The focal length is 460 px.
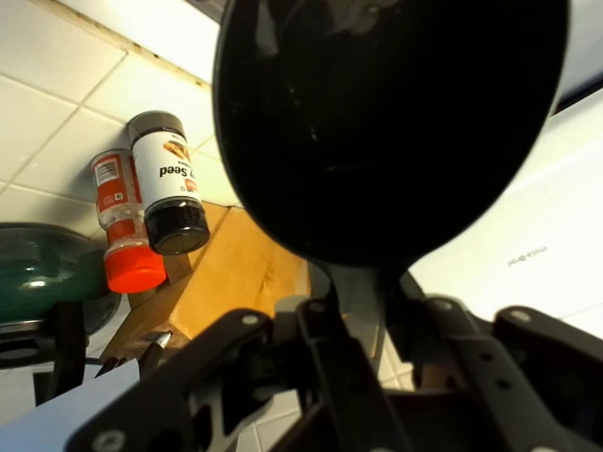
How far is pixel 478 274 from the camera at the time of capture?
1.350 feet

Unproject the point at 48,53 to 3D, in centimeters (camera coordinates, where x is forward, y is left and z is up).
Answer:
(28.8, 16.2, 11.0)

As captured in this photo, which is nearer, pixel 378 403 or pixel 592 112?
pixel 378 403

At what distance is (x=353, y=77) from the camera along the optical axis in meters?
0.156

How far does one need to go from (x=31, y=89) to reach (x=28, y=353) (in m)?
0.267

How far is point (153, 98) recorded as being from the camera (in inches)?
13.88

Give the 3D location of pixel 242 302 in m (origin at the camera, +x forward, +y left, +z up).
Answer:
(0.451, 0.058, -0.076)

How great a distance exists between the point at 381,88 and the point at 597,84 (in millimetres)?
304

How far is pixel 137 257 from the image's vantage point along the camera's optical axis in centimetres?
34.4

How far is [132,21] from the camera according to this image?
11.53 inches

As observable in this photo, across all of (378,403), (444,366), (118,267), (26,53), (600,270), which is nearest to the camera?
(378,403)

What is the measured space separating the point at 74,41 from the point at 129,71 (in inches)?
1.65

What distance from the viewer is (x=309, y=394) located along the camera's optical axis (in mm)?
108

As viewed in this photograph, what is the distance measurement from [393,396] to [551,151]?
344 mm

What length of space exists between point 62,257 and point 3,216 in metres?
0.071

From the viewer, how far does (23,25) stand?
0.266m

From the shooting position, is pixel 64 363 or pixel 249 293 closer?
pixel 64 363

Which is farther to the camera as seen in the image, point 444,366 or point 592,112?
point 592,112

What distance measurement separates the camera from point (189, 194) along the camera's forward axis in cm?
34.2

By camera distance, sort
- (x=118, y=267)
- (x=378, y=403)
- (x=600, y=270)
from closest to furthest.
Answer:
(x=378, y=403) → (x=118, y=267) → (x=600, y=270)

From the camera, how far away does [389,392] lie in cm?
9.9

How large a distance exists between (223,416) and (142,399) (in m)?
0.025

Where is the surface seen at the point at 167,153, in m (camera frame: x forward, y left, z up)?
(0.349, 0.103, 0.056)
